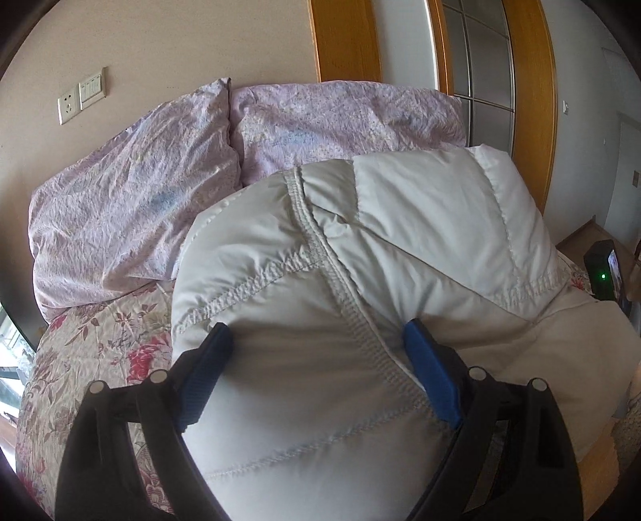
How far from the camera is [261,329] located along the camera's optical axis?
112mm

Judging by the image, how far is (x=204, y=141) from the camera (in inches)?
14.03

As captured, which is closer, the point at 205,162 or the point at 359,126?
the point at 205,162

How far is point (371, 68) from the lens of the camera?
17.88 inches

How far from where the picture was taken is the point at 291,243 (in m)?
0.13

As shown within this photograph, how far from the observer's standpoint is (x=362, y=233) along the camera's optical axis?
0.415 ft

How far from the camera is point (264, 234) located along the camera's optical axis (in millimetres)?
128

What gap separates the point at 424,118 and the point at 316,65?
0.27m

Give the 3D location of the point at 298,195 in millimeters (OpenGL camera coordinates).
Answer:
(-12, 39, -141)

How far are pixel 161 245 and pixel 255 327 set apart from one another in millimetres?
347

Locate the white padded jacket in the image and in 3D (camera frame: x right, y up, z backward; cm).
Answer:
(360, 256), at (2.1, 0.2, -12.3)

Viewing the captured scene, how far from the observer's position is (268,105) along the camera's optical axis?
39.7 centimetres

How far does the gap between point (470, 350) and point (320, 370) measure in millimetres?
75

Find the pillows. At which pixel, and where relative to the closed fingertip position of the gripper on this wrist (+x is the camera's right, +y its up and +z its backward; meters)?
(132,200), offset (-0.341, 0.147, -0.215)

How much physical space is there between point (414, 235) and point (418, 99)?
19.61 inches

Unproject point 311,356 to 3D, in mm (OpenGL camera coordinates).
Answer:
(-4, -42, -103)

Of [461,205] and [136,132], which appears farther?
[136,132]

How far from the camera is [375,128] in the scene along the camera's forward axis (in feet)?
1.32
